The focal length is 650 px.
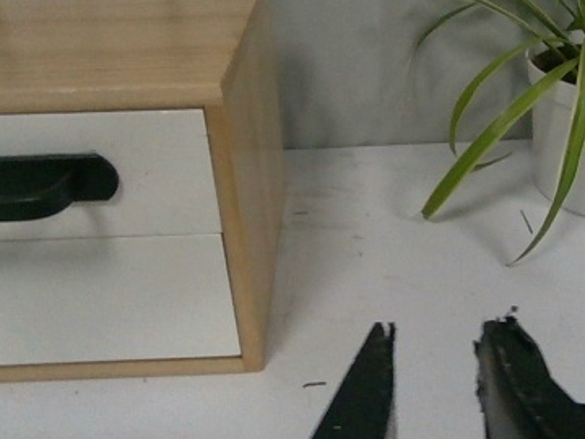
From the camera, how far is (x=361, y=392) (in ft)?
0.27

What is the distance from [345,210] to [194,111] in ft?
0.97

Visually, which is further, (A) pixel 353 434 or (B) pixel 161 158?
(B) pixel 161 158

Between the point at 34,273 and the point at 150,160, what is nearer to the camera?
the point at 150,160

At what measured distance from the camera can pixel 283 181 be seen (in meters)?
0.63

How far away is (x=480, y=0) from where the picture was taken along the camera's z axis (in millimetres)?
564

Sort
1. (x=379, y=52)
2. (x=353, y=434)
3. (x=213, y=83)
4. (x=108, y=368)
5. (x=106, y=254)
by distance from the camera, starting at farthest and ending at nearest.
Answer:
1. (x=379, y=52)
2. (x=108, y=368)
3. (x=106, y=254)
4. (x=213, y=83)
5. (x=353, y=434)

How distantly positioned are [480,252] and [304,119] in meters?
0.26

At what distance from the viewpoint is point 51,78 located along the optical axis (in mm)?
355

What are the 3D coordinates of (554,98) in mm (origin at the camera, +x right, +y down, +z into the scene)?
(223, -103, 528)

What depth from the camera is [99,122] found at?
13.68 inches

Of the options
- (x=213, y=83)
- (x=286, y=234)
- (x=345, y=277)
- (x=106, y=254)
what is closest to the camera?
(x=213, y=83)

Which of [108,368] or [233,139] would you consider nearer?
[233,139]

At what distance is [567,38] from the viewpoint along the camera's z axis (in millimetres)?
589

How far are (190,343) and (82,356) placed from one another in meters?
0.07

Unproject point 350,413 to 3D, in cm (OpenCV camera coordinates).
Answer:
(0.7, 2.3, 7.8)

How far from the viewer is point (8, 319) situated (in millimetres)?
428

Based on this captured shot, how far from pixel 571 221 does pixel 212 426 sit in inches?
14.16

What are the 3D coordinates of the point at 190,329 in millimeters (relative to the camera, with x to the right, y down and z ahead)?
(-64, 70, 428)

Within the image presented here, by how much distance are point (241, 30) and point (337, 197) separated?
0.826ft

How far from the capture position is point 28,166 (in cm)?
35.6

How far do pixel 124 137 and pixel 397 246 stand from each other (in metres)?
0.28

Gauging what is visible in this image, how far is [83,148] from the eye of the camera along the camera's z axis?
14.03 inches
